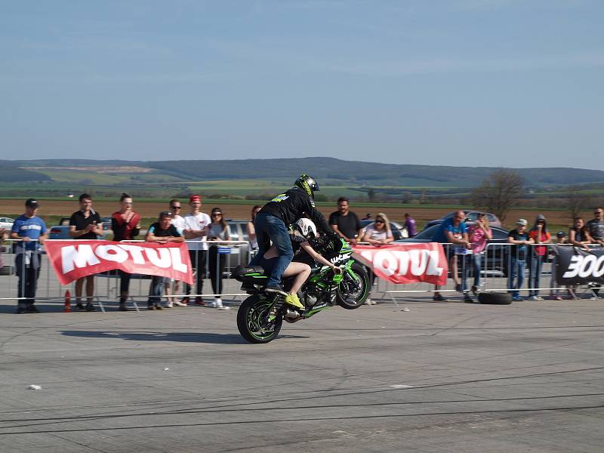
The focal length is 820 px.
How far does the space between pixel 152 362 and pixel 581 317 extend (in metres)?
8.12

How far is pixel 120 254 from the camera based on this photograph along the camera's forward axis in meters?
13.9

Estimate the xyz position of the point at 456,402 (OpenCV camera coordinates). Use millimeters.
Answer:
(1375, 1563, 7297)

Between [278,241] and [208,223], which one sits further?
[208,223]

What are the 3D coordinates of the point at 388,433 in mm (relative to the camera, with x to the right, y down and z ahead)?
(649, 1556, 6152)

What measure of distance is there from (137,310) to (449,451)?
907 cm

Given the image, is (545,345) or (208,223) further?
(208,223)

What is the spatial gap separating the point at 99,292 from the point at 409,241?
357 inches

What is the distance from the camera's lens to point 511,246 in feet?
56.4

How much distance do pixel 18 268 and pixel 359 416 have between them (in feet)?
28.7

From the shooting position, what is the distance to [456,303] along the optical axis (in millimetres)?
15961

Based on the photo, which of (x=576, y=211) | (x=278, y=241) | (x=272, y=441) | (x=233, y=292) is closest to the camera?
(x=272, y=441)

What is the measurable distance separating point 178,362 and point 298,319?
6.89 ft

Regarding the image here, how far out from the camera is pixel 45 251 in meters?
13.5

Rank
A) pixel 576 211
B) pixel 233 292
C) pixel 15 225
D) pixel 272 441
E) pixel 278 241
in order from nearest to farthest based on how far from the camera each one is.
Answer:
pixel 272 441, pixel 278 241, pixel 15 225, pixel 233 292, pixel 576 211

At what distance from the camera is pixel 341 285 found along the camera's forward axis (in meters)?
13.0

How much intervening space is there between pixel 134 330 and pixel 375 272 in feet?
17.5

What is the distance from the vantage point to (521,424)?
6.50 metres

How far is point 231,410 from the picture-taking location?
6.89 meters

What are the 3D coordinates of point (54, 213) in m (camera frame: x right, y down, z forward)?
(-23.07, -1.23, 76.44)

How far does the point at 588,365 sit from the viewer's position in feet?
30.4

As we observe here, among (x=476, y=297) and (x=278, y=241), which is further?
(x=476, y=297)

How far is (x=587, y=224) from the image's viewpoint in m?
18.4
